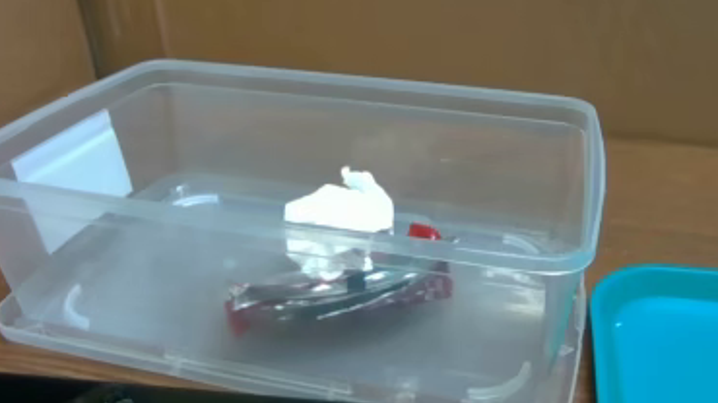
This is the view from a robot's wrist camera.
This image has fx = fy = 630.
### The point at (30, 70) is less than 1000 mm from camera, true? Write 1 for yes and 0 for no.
1

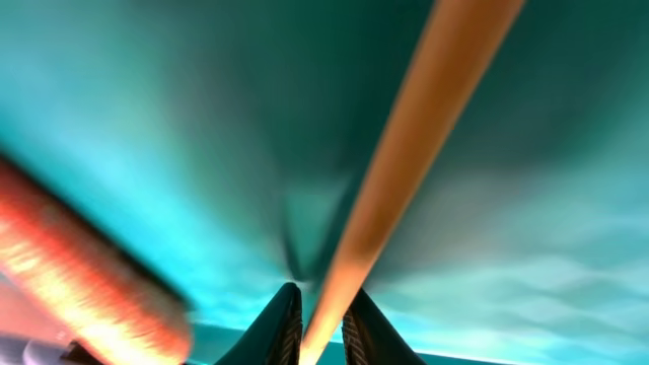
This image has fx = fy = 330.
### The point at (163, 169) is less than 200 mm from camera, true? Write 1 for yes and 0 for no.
1

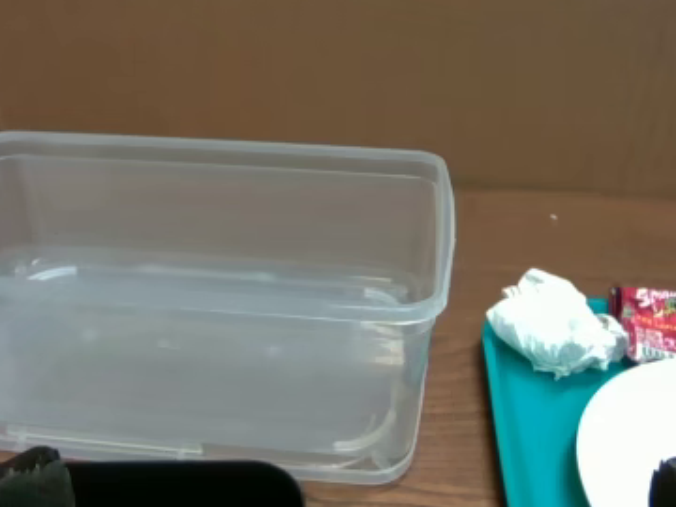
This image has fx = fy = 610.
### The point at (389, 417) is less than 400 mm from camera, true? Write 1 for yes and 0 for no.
1

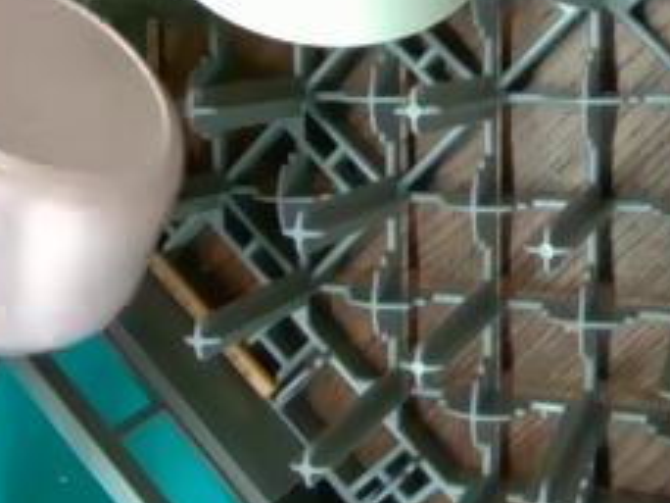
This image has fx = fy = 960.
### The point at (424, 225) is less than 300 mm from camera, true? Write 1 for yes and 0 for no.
0

